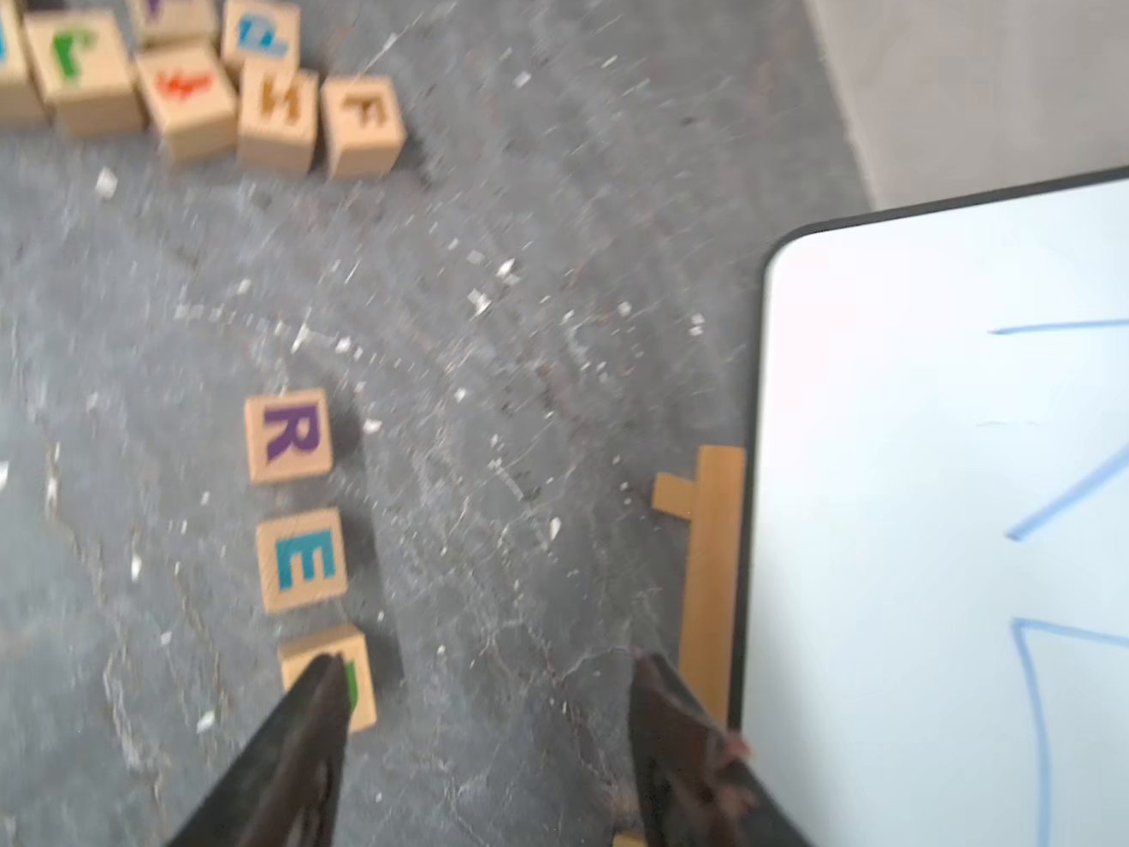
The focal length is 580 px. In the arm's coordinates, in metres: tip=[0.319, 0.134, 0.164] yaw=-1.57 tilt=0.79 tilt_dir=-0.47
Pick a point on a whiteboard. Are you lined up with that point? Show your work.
Whiteboard: pixel (1043, 363)
Going straight down, the gripper lands at: (352, 571)
Gap right in the image ~ 0.225 m
Gap up in the image ~ 0.074 m
Image right, in the arm's axes = (cos(yaw), sin(yaw)) = (cos(-1.57), sin(-1.57)) = (0.001, -1.000)
Image up, in the arm's axes = (-sin(yaw), cos(yaw)) = (1.000, 0.001)
Move = gap right * image right + gap up * image up = 0.225 * (0.001, -1.000) + 0.074 * (1.000, 0.001) = (0.074, -0.225) m
Goal = tip + move = (0.319, 0.134) + (0.074, -0.225) = (0.393, -0.091) m
Length of the move = sqrt(0.074**2 + (-0.225)**2) = 0.237 m
Lined up (within 0.02 m)? 0.237 >= 0.02, so no
